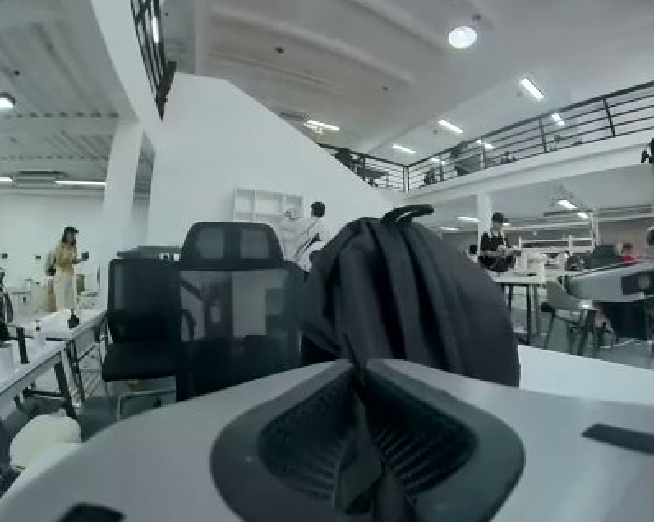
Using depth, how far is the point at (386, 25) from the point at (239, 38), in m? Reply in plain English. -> roughly 2.41 m
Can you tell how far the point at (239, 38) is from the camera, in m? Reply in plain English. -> Somewhere near 3.04 m.
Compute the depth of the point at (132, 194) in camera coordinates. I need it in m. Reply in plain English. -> It's 1.94 m away.
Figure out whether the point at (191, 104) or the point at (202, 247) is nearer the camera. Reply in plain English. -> The point at (202, 247), by the look of it.
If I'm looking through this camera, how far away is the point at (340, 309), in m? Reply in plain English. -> Roughly 0.25 m from the viewpoint.
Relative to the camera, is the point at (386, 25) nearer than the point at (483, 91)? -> yes
